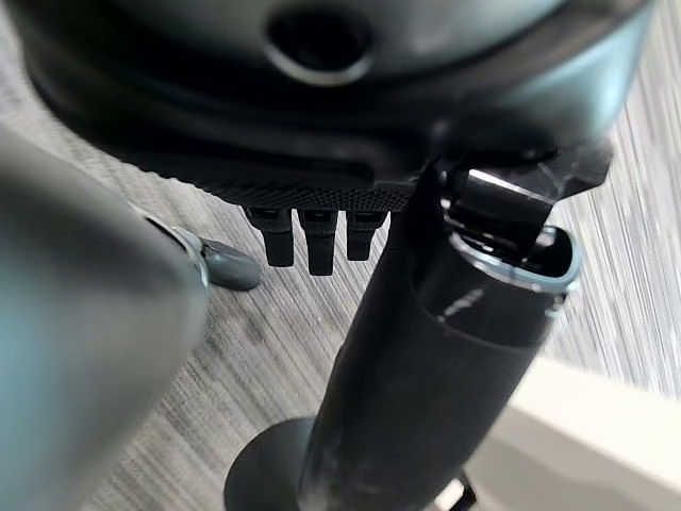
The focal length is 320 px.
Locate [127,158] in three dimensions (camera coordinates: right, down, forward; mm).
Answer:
(-43, -21, 62)

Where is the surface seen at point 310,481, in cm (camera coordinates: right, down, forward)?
(-1.3, 6.0, 9.1)

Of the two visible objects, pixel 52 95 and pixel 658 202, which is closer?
pixel 52 95

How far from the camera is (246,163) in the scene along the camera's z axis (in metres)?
0.061

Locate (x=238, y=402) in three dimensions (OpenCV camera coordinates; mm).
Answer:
(-203, 236, 565)

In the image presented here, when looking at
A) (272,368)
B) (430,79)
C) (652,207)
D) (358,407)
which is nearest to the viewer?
(430,79)

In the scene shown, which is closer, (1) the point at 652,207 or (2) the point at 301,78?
(2) the point at 301,78

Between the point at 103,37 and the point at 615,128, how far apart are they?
106.0 centimetres

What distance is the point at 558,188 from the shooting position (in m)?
0.057

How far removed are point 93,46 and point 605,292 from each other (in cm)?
111.8

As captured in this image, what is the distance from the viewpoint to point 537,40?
0.137 feet

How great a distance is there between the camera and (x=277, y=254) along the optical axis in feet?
0.505

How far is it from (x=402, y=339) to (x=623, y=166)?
1.058 metres

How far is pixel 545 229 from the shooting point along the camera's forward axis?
6.1 centimetres

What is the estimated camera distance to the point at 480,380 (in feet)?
0.197

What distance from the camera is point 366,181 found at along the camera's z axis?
0.065 metres

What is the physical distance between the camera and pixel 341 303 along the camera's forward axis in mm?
615

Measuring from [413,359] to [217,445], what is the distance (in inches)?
24.71

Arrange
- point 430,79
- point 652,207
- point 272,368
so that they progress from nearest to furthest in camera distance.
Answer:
point 430,79 → point 272,368 → point 652,207

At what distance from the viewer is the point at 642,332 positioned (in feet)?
3.322

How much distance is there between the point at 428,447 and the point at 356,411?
0.016 metres

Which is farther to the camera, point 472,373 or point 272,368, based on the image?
point 272,368

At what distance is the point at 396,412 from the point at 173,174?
6.7 cm
